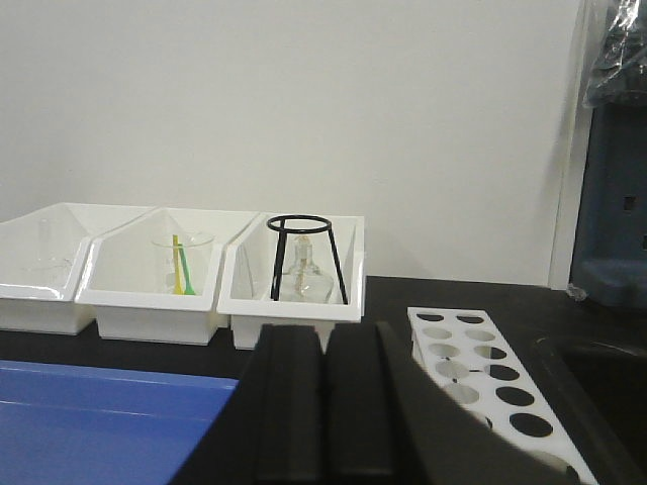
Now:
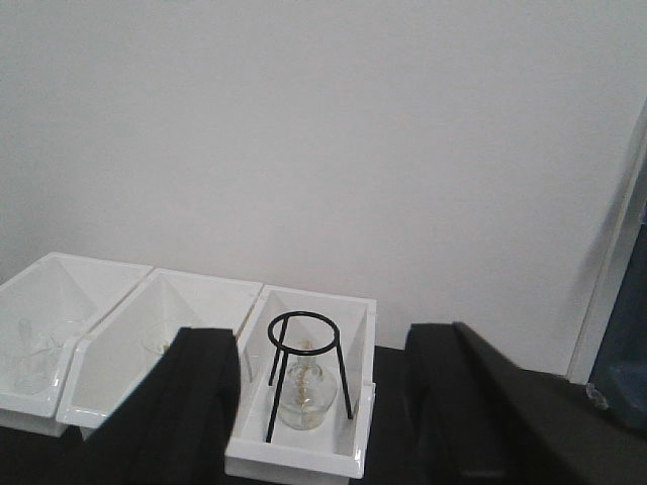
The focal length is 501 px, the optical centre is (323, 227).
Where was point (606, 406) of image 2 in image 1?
[584, 296]
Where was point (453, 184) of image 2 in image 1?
[424, 109]
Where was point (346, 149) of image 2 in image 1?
[327, 85]
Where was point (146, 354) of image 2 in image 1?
[152, 278]
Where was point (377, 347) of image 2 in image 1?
[369, 277]
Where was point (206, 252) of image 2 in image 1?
[205, 198]
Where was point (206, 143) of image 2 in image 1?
[202, 92]
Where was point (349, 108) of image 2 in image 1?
[327, 48]
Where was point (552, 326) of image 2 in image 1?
[527, 237]
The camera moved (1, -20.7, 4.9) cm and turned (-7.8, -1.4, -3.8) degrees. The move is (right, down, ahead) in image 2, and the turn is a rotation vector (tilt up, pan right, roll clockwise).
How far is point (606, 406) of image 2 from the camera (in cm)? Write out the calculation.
In image 1: (584, 296)
Lens distortion: small
Without the rotation = (584, 296) rotated by (7.8, 1.4, 3.8) degrees = (594, 245)
Disparity in y = 245 - 406 = -161 px
Pixels from centre = 245 - 227 = 18 px
Depth = (focal length * move down - pixels from centre * move ahead) / disparity = (501 * (-20.7) - 18 * 4.9) / (-161) = (-10370.7 - 88.2) / (-161) = -10458.9 / (-161) = 65.0 cm
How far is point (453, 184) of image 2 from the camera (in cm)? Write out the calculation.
In image 1: (424, 109)
Lens distortion: small
Without the rotation = (424, 109) rotated by (7.8, 1.4, 3.8) degrees = (452, 41)
Disparity in y = 41 - 184 = -143 px
Pixels from centre = 41 - 227 = -186 px
Depth = (focal length * move down - pixels from centre * move ahead) / disparity = (501 * (-20.7) - (-186) * 4.9) / (-143) = (-10370.7 - (-911.4)) / (-143) = -9459.3 / (-143) = 66.1 cm
